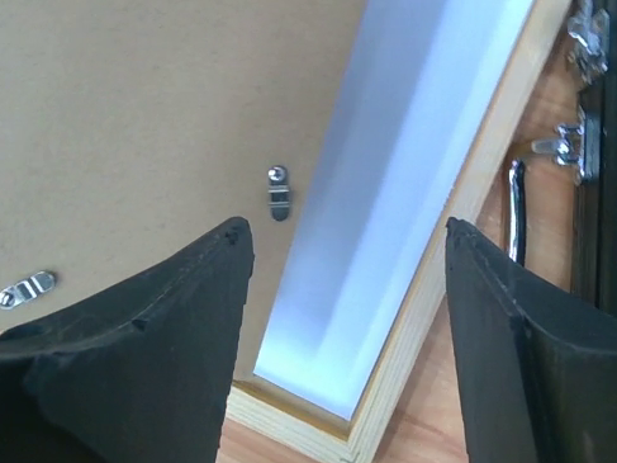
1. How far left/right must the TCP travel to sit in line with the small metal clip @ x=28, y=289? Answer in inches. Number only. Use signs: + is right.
-4.8
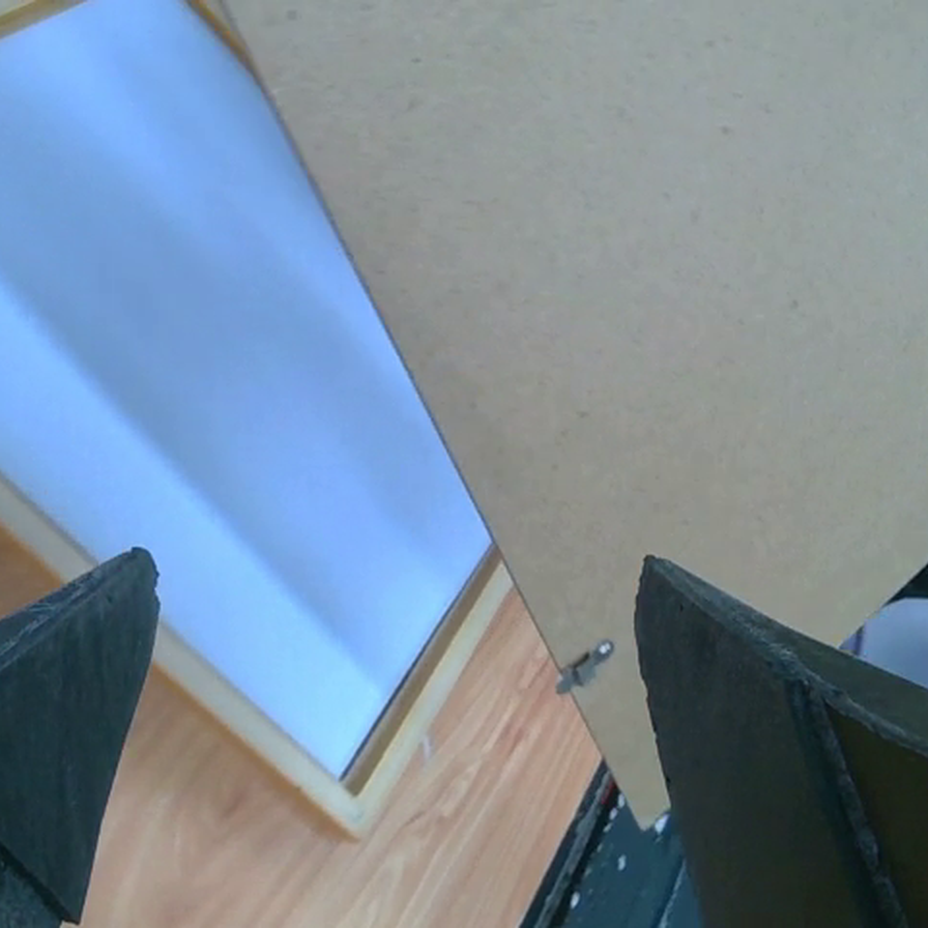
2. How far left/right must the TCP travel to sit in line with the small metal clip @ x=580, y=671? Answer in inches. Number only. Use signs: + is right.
2.1
